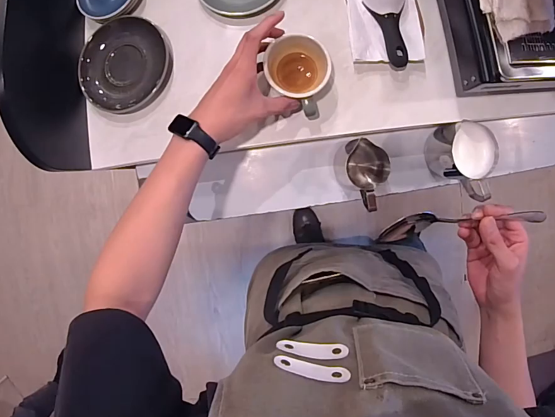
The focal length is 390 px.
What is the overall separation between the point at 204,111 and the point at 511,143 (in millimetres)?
543

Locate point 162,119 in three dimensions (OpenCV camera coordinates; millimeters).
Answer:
(-175, -132, 557)

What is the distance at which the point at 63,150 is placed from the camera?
0.54 m

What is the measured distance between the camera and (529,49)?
39.2cm

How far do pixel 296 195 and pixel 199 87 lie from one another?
22.9 centimetres

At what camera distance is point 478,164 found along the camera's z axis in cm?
53.2

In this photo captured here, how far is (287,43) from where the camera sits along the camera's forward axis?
501 millimetres

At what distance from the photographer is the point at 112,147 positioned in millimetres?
564

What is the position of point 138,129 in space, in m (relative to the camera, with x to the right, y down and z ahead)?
(-0.214, -0.117, 0.559)

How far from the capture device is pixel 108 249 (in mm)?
391

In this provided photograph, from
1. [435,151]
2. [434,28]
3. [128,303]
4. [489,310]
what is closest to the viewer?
[128,303]

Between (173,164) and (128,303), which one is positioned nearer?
(128,303)

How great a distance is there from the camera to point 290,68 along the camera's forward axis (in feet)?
1.71

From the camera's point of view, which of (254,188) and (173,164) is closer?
(173,164)

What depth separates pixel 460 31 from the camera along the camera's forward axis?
1.431ft

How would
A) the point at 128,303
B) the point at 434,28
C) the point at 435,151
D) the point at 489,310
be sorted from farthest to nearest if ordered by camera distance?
the point at 435,151 > the point at 434,28 > the point at 489,310 > the point at 128,303

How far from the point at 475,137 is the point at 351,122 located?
0.20 meters

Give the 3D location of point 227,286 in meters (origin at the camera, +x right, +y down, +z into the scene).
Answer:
(-0.196, 0.308, 1.512)

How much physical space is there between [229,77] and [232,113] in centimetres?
4.3

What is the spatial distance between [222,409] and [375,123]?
1.434 feet

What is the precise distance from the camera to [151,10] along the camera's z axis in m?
0.54

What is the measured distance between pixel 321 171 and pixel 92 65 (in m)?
0.40
